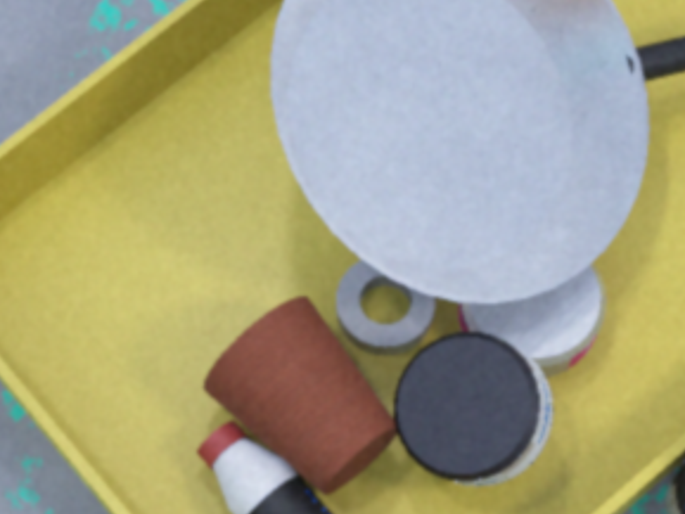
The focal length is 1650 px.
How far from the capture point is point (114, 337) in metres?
1.025

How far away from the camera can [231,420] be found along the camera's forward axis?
100.6 centimetres

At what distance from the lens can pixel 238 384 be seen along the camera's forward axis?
3.095 feet

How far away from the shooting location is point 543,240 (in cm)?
99.7

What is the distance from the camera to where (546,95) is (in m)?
1.029

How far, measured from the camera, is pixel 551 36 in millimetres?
1032

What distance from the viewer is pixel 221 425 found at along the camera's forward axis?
1005 millimetres

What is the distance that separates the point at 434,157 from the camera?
0.989 meters

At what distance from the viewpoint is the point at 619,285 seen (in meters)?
1.037
